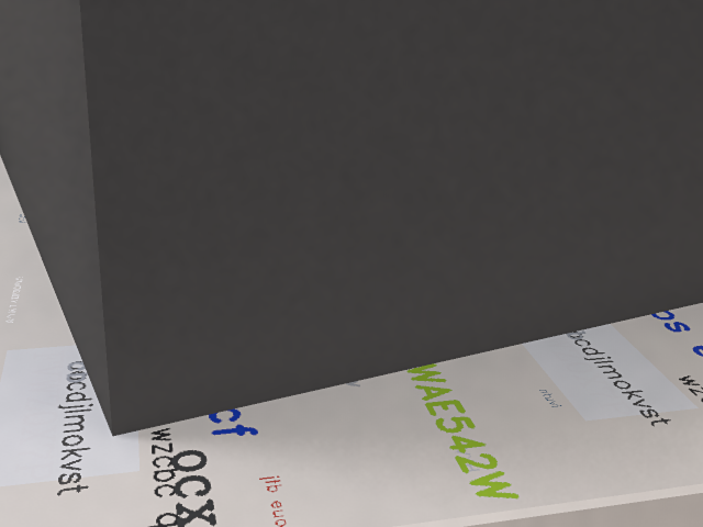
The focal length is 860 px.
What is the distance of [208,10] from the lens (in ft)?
0.810

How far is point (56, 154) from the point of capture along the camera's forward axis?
314 mm

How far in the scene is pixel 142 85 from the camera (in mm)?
247

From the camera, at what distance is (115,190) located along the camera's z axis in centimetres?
25.6

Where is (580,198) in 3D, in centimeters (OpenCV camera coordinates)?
(9.2, -2.6, 34.3)

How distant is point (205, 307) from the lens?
0.938ft

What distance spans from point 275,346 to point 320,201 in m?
0.055

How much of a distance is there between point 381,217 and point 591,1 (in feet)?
0.355

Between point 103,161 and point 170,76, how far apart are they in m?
0.032

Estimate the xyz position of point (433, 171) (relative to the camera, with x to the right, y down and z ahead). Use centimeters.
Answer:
(2.9, -3.3, 30.5)

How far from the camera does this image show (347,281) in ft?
1.009

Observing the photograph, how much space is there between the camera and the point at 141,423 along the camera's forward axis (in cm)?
29.3

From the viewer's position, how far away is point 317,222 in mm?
292

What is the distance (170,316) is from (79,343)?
0.069 meters

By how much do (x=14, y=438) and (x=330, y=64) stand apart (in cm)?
16.0

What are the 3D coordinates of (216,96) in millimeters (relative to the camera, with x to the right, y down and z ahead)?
(-40, -50, 258)

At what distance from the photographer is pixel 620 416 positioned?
316mm
